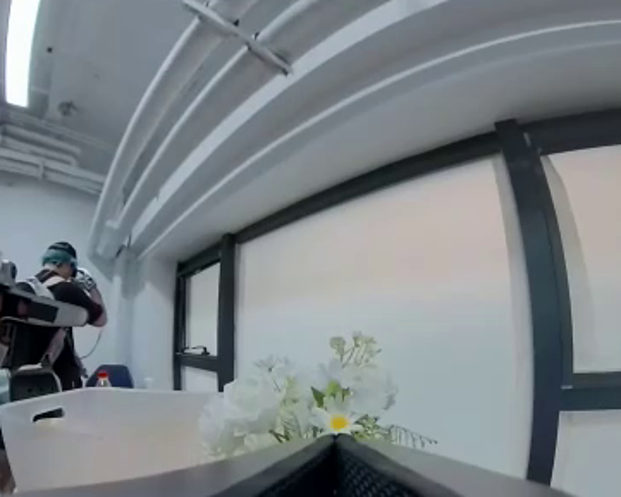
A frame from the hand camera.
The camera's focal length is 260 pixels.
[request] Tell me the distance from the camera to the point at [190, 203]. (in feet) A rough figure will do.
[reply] That's 6 feet.
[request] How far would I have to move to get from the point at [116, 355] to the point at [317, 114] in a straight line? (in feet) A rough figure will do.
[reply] Somewhere around 9 feet.
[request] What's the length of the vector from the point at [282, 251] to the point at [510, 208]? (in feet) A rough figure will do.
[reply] About 4 feet apart.
